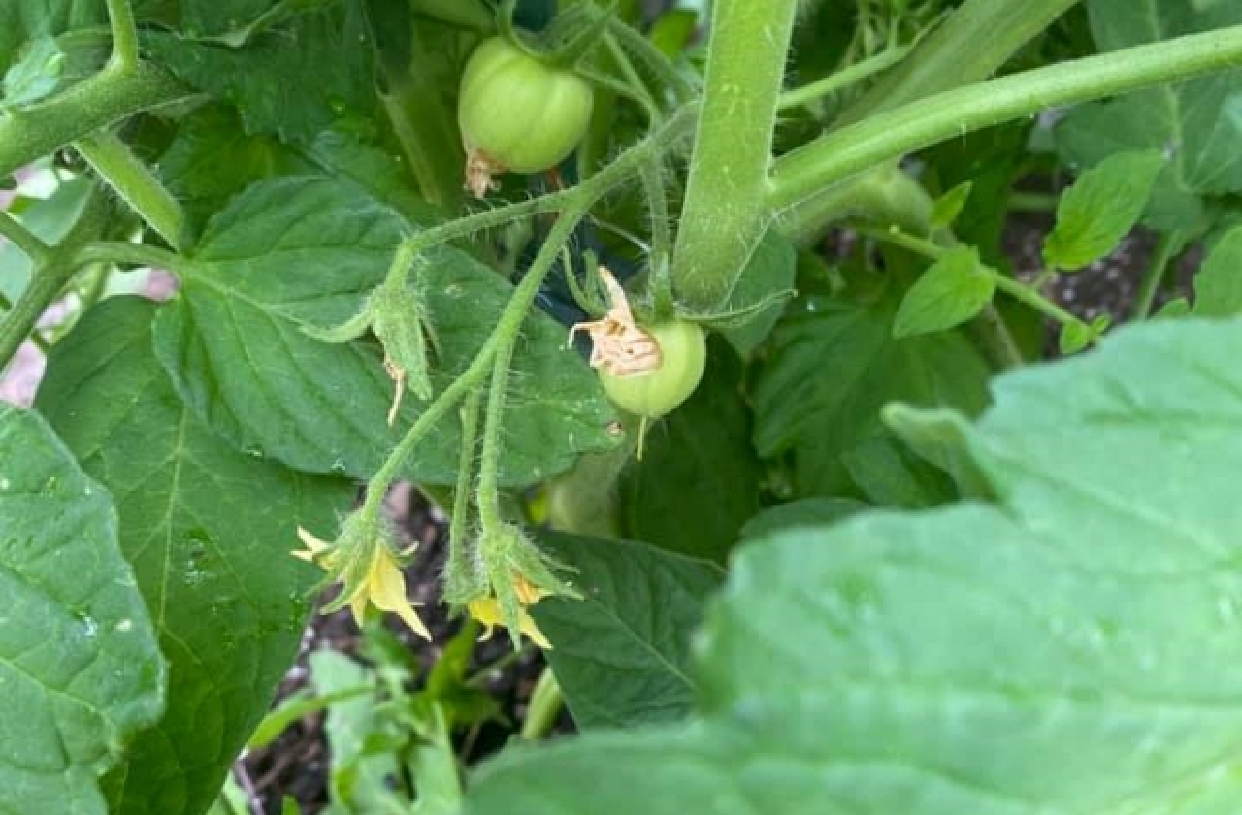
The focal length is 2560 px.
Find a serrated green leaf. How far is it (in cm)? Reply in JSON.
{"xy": [350, 383], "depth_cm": 38.0}
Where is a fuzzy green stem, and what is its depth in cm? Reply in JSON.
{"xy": [519, 293], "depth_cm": 36.7}
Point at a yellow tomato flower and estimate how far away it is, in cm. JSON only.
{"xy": [363, 575], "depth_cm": 36.9}
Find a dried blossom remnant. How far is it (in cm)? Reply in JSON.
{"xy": [620, 336], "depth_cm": 36.9}
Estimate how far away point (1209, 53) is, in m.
0.352
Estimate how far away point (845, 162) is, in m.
0.362
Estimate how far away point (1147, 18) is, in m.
0.444
